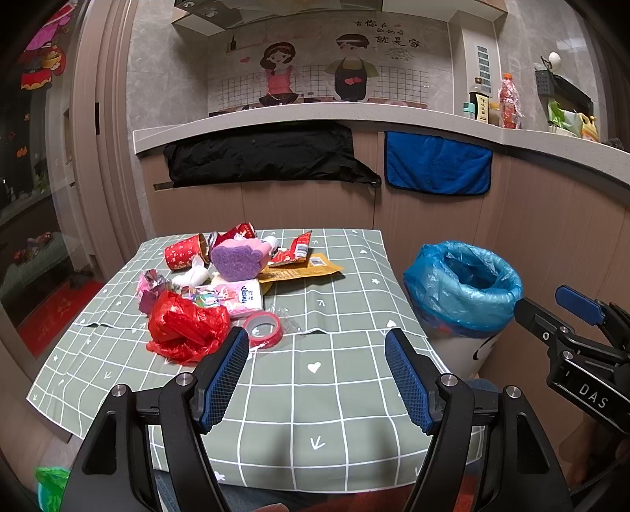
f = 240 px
How far does the green checked table at column 323, row 398 lie from the point of view of this shot? Measure in cm. Round it. Answer: 22
Estimate the distance from the camera to the crumpled red plastic bag at column 185, row 327. Measure in cm. Round it. Answer: 23
how far away is the spot at column 371, row 135 from the black cloth at column 260, row 158
Measure in cm. Round it. Answer: 34
Okay, the red paper cup at column 184, row 252 versus the blue towel at column 437, row 164: which one's closer to the camera? Answer: red paper cup
The spot at column 256, row 312 from the red paper cup at column 184, row 252, distance? Measure in cm. Round it. Answer: 21
which one closer to camera, the purple sponge at column 236, row 258 or the yellow wrapper at column 303, row 270? Answer: purple sponge
What's the z-distance of the spot at column 280, row 249 from the camera? Measure in cm. Round it. Answer: 49
